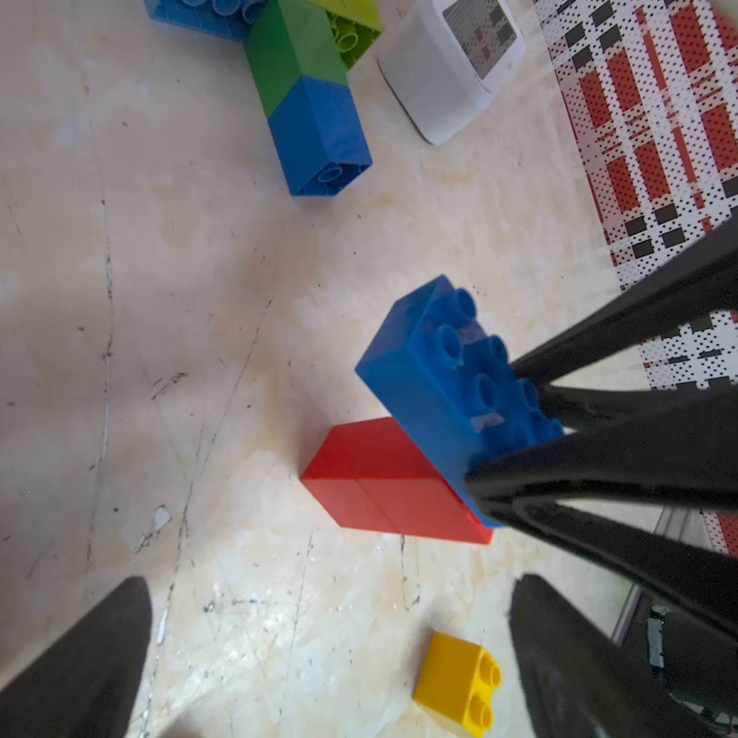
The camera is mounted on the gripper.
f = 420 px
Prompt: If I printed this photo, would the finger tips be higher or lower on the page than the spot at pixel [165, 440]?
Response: Lower

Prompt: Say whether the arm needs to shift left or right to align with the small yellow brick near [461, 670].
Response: Right

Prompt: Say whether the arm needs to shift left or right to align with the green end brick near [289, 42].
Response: Left

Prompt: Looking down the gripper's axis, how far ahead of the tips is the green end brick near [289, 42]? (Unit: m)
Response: 0.168 meters

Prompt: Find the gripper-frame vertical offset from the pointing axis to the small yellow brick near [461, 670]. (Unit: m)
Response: 0.119 meters down

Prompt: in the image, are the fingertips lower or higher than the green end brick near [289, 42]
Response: Lower

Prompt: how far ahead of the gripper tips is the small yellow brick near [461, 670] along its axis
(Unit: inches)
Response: 2.0 inches

